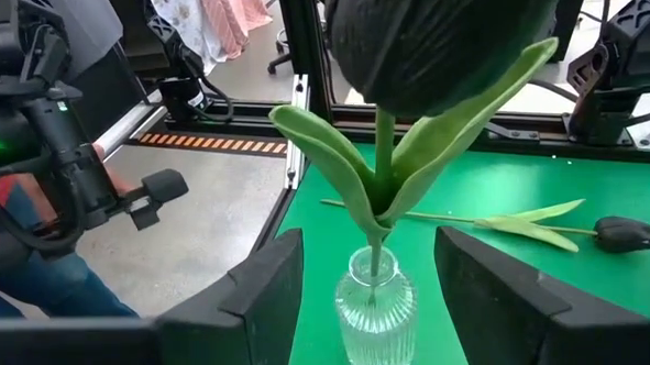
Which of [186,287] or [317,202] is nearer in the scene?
[317,202]

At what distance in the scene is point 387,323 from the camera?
0.23 meters

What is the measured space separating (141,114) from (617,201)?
2518 mm

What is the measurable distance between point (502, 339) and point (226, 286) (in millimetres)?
56

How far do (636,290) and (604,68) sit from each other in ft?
0.73

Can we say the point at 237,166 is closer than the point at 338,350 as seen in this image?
No

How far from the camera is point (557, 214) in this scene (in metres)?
0.37

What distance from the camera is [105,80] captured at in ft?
7.05

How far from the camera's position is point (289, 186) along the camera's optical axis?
47.3 cm

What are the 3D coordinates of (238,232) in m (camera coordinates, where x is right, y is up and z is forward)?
(-0.372, -0.214, 1.536)

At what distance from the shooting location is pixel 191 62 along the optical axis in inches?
22.26

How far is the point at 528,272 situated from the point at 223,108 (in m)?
0.61

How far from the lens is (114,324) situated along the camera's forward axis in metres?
0.04

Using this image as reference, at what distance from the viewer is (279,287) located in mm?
79

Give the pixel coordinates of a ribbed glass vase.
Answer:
(372, 312)

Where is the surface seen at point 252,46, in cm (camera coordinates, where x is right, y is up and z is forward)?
(-57.4, 107.5, 283.6)

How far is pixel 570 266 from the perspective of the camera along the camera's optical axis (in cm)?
33.9

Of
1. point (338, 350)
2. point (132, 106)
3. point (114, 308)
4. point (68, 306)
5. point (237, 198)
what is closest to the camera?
point (338, 350)
